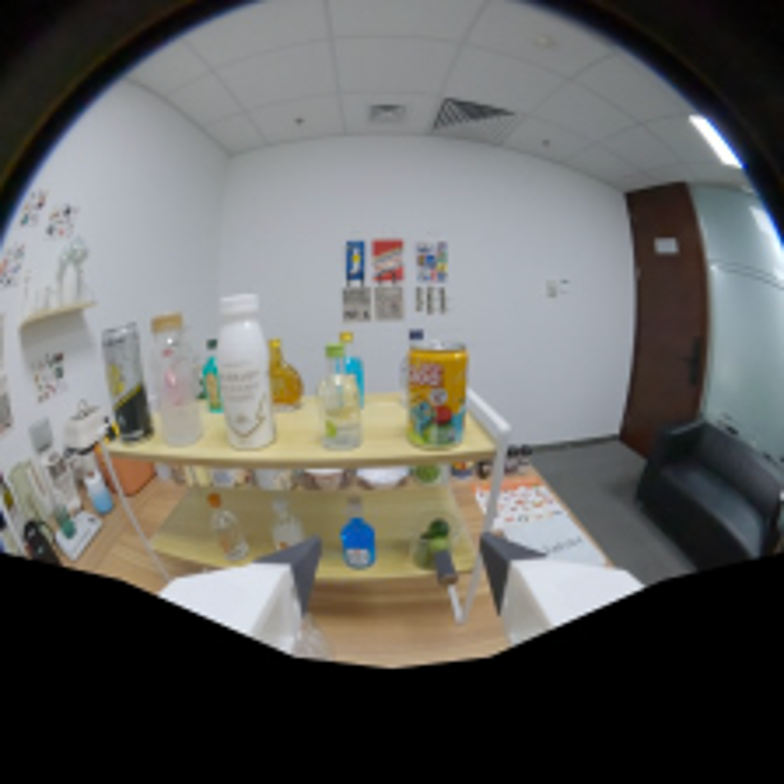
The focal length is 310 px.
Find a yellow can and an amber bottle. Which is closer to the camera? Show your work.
Yellow can: at (435, 393), depth ≈ 26.0 cm
Amber bottle: at (281, 376), depth ≈ 37.4 cm
Depths: 26.0 < 37.4
Closer: yellow can
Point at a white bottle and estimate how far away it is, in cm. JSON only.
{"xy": [243, 372], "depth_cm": 25.5}
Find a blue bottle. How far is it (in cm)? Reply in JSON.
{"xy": [358, 537], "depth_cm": 31.9}
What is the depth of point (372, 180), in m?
1.733
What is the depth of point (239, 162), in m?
1.577
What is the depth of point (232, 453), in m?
0.271
